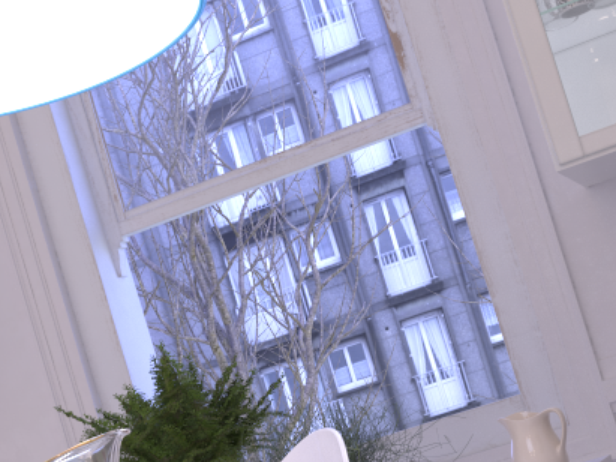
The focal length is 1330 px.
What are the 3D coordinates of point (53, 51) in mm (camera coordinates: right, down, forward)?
(-365, -255, 2000)

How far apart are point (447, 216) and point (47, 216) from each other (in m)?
3.32

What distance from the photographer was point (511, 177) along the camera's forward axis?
325 cm

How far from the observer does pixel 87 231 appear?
12.2ft

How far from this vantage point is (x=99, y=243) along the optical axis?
148 inches

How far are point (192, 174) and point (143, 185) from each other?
6.0 inches

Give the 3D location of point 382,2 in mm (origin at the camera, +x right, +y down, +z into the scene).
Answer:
(200, -596, 3552)

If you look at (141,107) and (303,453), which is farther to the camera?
(141,107)

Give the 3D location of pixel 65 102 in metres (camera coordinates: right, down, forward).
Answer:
(-0.67, -0.35, 3.86)

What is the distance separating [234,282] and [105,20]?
5.24 meters

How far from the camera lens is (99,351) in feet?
12.1

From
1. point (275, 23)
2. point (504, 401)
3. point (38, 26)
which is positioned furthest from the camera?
point (275, 23)

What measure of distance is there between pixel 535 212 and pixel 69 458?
1992 mm

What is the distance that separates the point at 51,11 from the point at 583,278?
1633 millimetres

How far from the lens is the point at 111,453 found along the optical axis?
1.45m

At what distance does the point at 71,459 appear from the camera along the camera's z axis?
1429 millimetres

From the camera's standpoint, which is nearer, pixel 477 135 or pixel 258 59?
pixel 477 135

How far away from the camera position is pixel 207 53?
3.74m

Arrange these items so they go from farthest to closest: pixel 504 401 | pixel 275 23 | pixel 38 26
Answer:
1. pixel 275 23
2. pixel 504 401
3. pixel 38 26

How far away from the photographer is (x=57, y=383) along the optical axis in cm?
368

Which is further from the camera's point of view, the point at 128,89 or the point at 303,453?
the point at 128,89

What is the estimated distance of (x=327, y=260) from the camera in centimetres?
699

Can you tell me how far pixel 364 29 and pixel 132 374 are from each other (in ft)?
3.67
